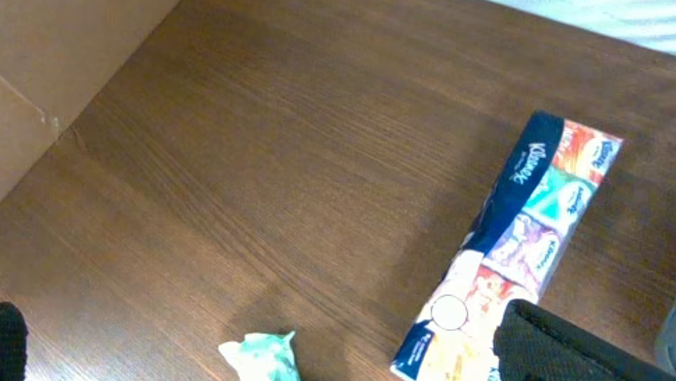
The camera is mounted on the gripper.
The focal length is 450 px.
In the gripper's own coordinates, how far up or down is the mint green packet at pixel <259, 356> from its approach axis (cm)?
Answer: That's 23.5 cm down, gripper frame.
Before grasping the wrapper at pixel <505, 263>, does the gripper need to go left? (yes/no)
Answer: No.
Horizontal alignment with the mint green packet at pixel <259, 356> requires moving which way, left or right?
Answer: Left, no doubt.
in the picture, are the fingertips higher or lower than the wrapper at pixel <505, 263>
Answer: The fingertips are lower in the picture.
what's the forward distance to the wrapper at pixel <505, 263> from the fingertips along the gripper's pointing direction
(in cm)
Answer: Estimated 21.7 cm.
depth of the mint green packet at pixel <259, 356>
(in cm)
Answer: I'd estimate 37.7 cm.
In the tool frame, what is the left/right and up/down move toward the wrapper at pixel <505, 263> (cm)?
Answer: You'd move 18.0 cm right and 15.3 cm down.
